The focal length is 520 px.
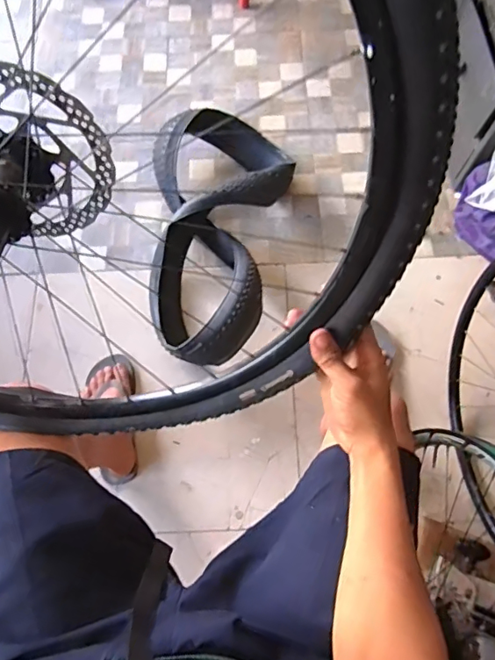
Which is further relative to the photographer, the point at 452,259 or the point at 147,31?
the point at 147,31

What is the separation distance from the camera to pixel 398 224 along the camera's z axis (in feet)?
1.35

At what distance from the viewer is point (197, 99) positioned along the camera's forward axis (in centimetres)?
145.6

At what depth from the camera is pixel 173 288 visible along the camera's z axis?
1225 millimetres

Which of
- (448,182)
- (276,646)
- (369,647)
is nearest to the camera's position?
(369,647)

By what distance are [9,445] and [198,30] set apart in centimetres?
143.7

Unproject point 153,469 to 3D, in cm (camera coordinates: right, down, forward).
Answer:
(-19.7, 29.2, 108.3)

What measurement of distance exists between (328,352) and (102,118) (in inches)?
49.00

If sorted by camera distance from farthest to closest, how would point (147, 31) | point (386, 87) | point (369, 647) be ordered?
point (147, 31) > point (369, 647) > point (386, 87)

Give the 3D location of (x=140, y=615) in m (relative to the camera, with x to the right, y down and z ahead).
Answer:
(-0.104, 0.279, 0.509)

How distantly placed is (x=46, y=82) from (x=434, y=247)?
3.514ft

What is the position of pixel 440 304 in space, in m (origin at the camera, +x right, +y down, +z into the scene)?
(0.451, -0.061, 1.216)

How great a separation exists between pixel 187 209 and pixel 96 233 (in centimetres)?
25.2

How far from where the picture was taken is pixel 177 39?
5.151 feet

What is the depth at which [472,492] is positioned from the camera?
1.04 metres

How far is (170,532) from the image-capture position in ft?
3.32

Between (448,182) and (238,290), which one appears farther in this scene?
(448,182)

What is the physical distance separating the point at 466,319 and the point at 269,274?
18.33 inches

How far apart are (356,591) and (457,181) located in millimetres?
1123

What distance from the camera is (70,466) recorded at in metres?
0.59

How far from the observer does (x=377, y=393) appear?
1.627ft

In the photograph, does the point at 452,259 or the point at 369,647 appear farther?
the point at 452,259

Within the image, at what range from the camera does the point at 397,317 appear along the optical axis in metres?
1.21
